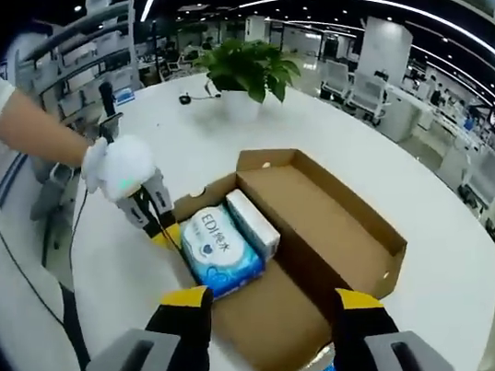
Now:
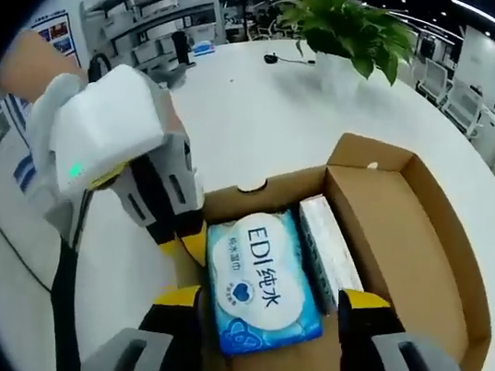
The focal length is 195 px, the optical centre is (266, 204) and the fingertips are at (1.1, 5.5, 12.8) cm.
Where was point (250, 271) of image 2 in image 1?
[208, 237]
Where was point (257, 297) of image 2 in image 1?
[217, 249]
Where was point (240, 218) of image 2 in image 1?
[195, 213]
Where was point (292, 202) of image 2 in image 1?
[222, 197]
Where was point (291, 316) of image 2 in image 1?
[239, 252]
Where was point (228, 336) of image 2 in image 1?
[208, 279]
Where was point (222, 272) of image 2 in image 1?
[193, 242]
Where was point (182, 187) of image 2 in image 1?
[163, 197]
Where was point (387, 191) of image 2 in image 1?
[280, 178]
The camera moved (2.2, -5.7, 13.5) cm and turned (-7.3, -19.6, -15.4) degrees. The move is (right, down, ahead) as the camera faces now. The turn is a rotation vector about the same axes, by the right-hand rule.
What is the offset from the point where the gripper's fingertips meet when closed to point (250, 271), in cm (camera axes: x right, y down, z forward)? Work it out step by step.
In image 1: (208, 237)
Lens distortion: small
With the camera's turn undone = (208, 237) rotated by (7.3, 19.6, 15.4) degrees = (273, 204)
Disparity in y = 204 - 271 = -67 px
Pixels from centre = 204 - 204 = 0 px
Depth = (focal length * move down - pixels from centre * move ahead) / disparity = (195 * (-5.7) - 0 * 13.5) / (-67) = (-1111.5 - 0) / (-67) = -1111.5 / (-67) = 16.6 cm
Right of the camera: about -1.4 cm
Down from the camera: about 5.9 cm
From the fingertips = (right, down, depth) - fingertips = (-1.4, 5.9, 16.6) - (1.1, 5.5, 12.8) = (-2.5, 0.4, 3.8) cm
Between the fingers? no
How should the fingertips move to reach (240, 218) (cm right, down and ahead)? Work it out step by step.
In image 1: (195, 213)
Lens distortion: small
With the camera's turn undone = (195, 213) rotated by (7.3, 19.6, 15.4) degrees = (267, 179)
Disparity in y = 179 - 218 = -39 px
Pixels from centre = 179 - 204 = -25 px
Depth = (focal length * move down - pixels from centre * move ahead) / disparity = (195 * (-5.7) - (-25) * 13.5) / (-39) = (-1111.5 - (-337.5)) / (-39) = -774 / (-39) = 19.8 cm
Right of the camera = (x - centre x) * depth / focal length = (240 - 266) * 19.8 / 195 = -2.6 cm
Down from the camera = (y - centre y) * depth / focal length = (218 - 204) * 19.8 / 195 = 1.4 cm
From the fingertips = (right, down, depth) - fingertips = (-2.6, 1.4, 19.8) - (1.1, 5.5, 12.8) = (-3.7, -4.1, 7.0) cm
Between the fingers? no
